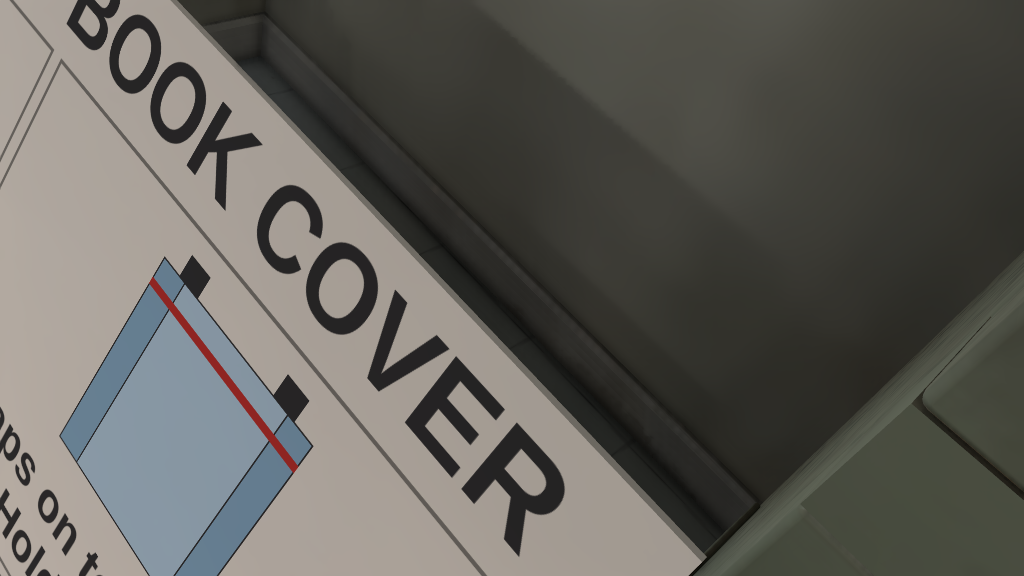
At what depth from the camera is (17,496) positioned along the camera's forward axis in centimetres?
24.2

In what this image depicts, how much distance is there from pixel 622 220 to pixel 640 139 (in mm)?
139

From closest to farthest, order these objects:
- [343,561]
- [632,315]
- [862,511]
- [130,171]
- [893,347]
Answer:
[343,561], [130,171], [862,511], [893,347], [632,315]

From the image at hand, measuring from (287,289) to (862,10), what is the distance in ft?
2.908

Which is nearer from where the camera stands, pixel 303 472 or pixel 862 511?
pixel 303 472

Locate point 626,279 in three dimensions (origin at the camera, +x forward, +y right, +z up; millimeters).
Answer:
(1321, 181, 13)

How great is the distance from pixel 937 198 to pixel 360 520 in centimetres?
91.0

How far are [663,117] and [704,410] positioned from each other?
464mm

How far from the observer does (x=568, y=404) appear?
56.93 inches

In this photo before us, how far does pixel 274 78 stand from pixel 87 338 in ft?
5.575

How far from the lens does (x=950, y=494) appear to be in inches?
9.15

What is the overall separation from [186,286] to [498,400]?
0.301 feet

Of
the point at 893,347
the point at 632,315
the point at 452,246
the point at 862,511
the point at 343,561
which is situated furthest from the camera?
the point at 452,246

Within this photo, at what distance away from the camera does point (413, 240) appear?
160.4 cm

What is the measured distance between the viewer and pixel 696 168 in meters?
1.142

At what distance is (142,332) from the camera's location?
216mm

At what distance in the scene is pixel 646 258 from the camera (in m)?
1.273

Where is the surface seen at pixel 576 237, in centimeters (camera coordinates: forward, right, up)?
(136.6, 10.5, 8.2)

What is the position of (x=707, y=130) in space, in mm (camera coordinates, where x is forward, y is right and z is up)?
(1106, 258, 208)

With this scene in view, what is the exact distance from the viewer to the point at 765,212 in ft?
3.578

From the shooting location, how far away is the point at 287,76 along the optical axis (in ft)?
5.911

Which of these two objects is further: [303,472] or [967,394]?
[967,394]

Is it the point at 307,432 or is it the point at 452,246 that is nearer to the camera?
the point at 307,432
